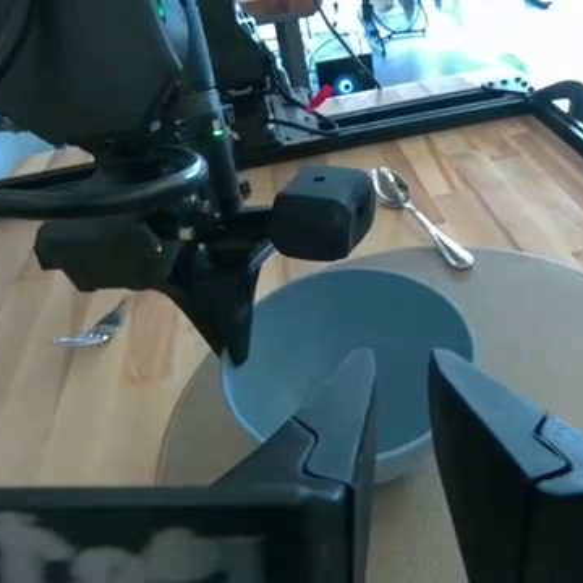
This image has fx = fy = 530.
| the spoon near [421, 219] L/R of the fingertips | right |
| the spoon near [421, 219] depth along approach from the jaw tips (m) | 0.418 |
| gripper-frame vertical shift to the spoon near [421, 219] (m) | down by 0.065 |
